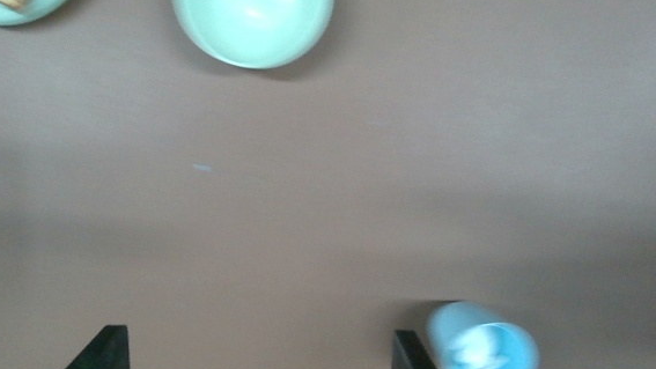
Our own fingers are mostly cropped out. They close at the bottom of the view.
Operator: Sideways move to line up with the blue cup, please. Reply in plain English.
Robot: Something like 20.5 centimeters right.
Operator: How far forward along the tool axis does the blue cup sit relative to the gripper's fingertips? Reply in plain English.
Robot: That'd be 26.3 centimeters.
